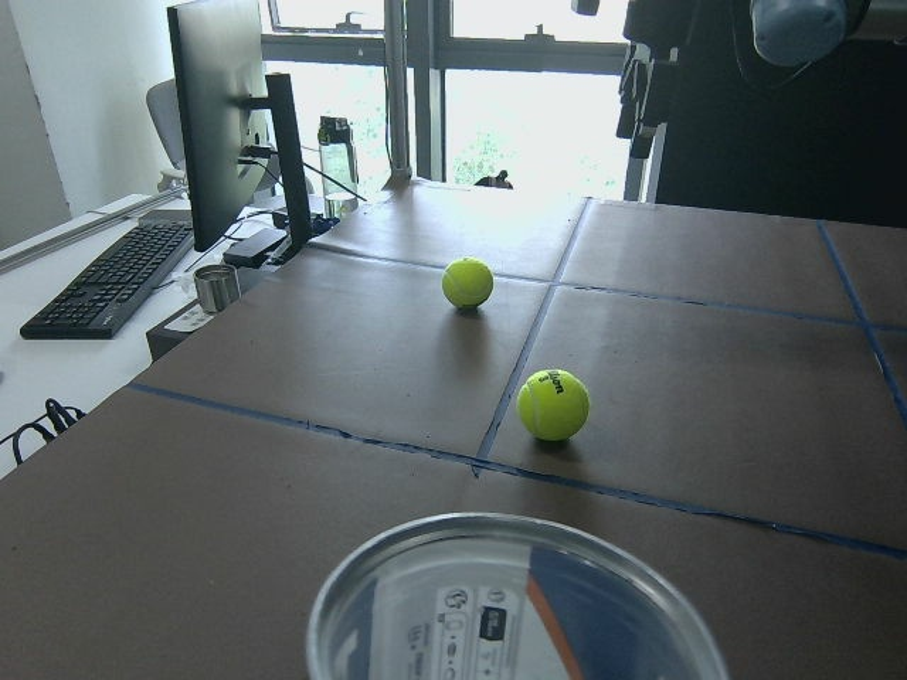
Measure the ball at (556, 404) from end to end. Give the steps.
Physical size ~ 6.5 cm
Edge pixels: (517, 404), (588, 404)
Size in the image = 588 - 517 = 71 px
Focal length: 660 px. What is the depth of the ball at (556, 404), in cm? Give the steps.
Distance = focal length * physical size / size in the image = 660 * 6.5 / 71 = 60.4 cm
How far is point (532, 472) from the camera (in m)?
0.596
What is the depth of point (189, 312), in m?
0.922
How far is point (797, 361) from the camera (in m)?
0.757
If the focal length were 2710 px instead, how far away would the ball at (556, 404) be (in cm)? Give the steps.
Distance = focal length * physical size / size in the image = 2710 * 6.5 / 71 = 248.1 cm
